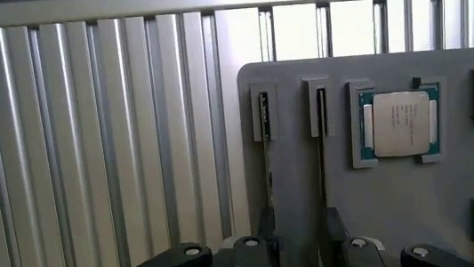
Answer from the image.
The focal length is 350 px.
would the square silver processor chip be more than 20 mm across Yes
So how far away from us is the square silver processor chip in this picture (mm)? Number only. 229
